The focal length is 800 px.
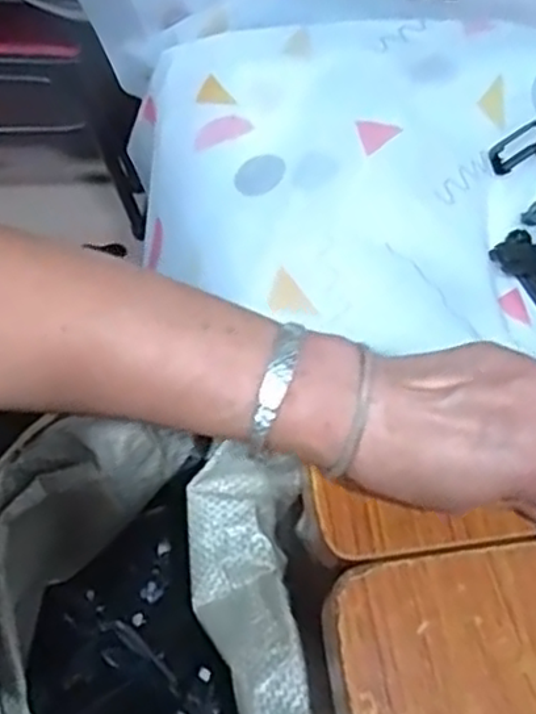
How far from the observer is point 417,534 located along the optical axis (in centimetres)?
39.2

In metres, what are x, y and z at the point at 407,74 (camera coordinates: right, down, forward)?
(0.085, -0.172, 0.469)

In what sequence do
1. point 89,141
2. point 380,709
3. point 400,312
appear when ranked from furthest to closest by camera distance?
point 89,141
point 400,312
point 380,709

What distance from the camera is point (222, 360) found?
0.336m

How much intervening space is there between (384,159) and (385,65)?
7.5cm

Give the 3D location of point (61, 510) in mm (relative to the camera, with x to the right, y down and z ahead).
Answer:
(-117, 87, 467)

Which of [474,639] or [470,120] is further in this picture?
[470,120]

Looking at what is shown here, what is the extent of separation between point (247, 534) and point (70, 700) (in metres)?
0.179

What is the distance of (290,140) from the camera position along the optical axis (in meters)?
0.466

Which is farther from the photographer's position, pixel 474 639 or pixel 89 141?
pixel 89 141

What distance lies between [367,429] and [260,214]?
0.560 feet

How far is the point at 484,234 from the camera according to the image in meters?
0.451

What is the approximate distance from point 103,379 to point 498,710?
0.228 meters

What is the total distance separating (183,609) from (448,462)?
0.354 metres

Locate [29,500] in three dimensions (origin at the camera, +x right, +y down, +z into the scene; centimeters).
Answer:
(-13.0, 7.7, 44.7)

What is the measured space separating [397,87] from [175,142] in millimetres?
145

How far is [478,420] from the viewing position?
0.333 metres

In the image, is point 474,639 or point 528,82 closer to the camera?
point 474,639

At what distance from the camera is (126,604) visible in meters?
0.613

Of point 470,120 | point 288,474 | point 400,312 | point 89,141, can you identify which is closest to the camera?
point 400,312

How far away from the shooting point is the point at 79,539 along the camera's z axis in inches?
20.24

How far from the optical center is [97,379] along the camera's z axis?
1.059 ft

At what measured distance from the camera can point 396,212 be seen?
433 millimetres
